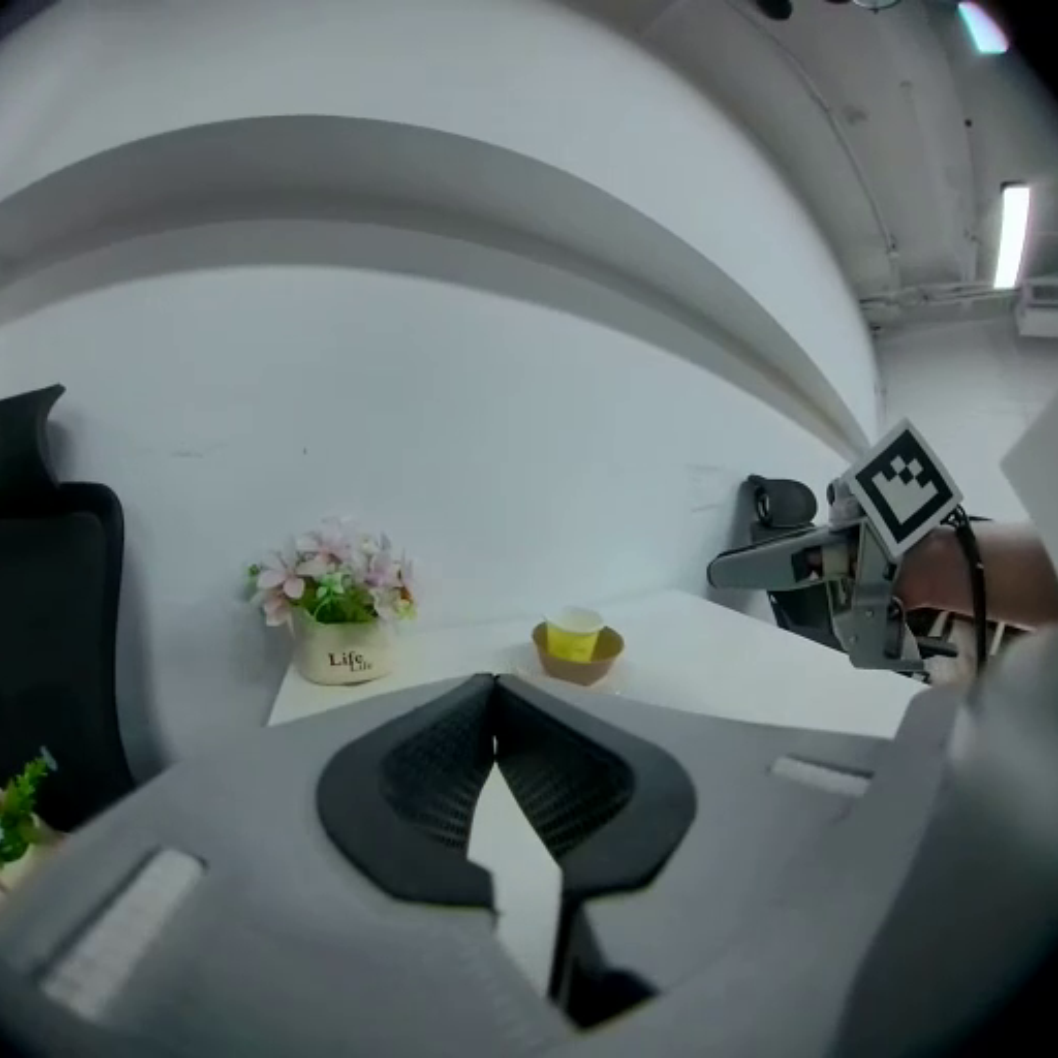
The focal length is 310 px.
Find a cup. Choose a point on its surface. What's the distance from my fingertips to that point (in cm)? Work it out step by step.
Where the fingertips would meet: pixel (514, 669), depth ~ 11.0 cm
Cup: pixel (571, 629), depth ~ 36.5 cm
Ahead = object depth - fingertip depth = 36.5 - 11.0 = 25.5 cm
Right of the fingertips ~ 8.8 cm
Down from the fingertips ~ 7.2 cm
Distance = sqrt(ahead**2 + right**2 + down**2) = sqrt(25.5**2 + 8.8**2 + 7.2**2) = 27.9 cm
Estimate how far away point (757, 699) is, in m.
0.291
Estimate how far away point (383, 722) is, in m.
0.073
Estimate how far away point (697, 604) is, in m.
0.599
